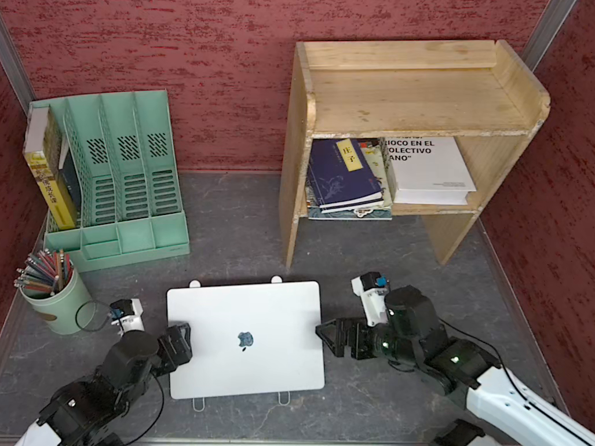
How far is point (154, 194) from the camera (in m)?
1.173
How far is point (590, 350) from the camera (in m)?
0.820
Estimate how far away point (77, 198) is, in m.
1.055
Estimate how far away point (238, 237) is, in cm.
109.2
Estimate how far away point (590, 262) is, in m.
0.819
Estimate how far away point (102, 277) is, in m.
1.014
